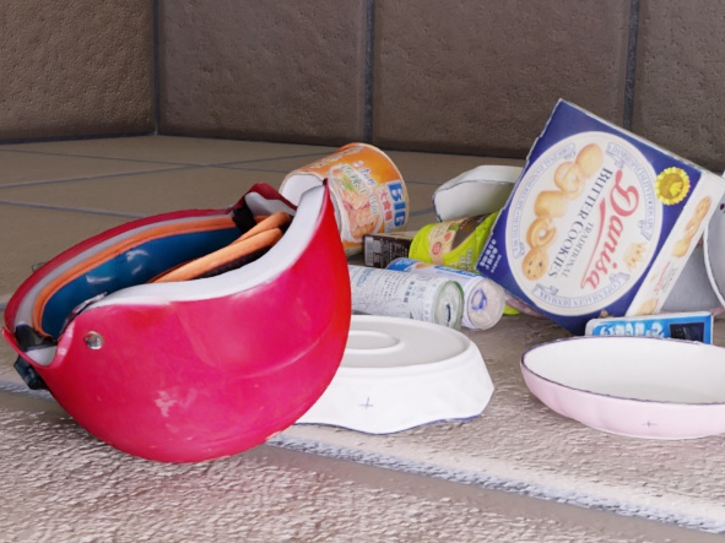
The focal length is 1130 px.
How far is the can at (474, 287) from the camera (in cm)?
112.7
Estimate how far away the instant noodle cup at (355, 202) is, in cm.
145.9
